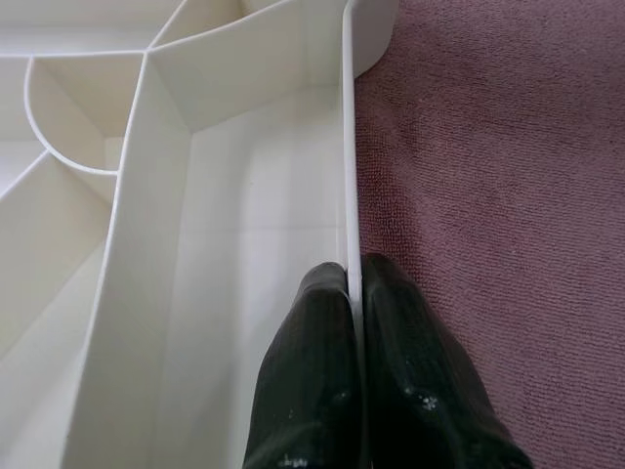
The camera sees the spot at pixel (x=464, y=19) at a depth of 6 inches.
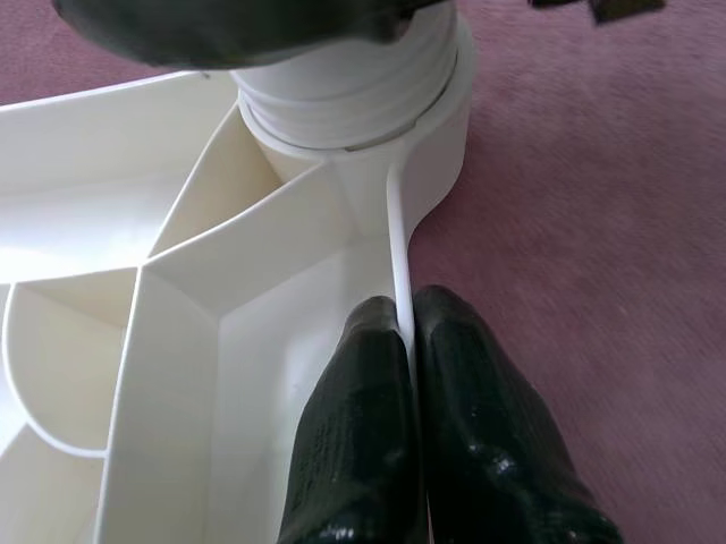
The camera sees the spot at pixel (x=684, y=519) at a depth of 4 inches.
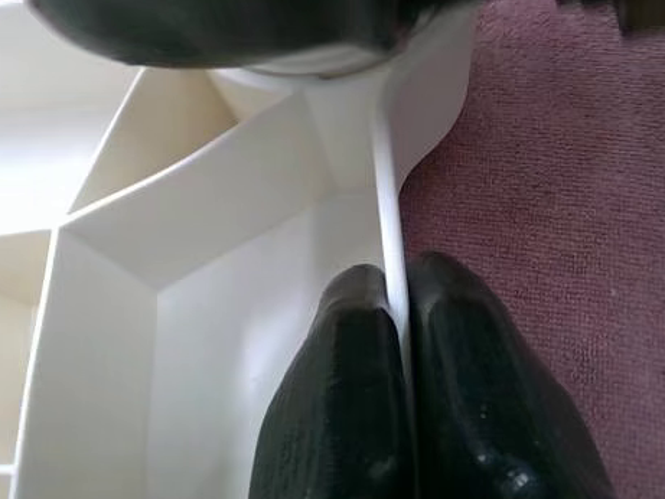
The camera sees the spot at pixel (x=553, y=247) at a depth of 5 inches.
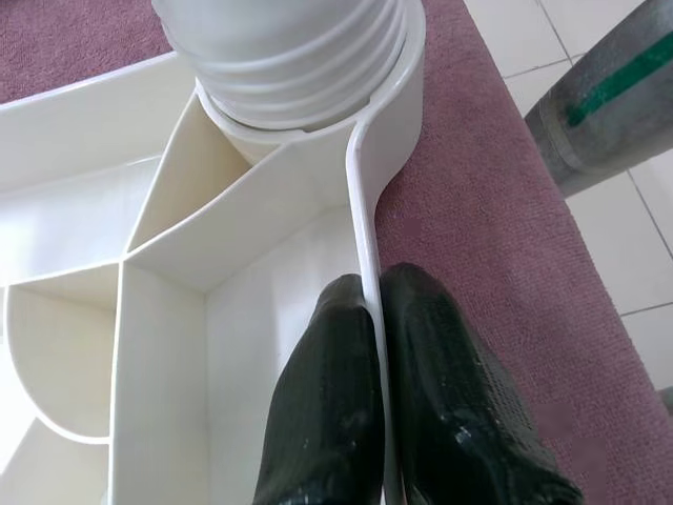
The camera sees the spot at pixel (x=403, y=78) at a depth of 4 inches.
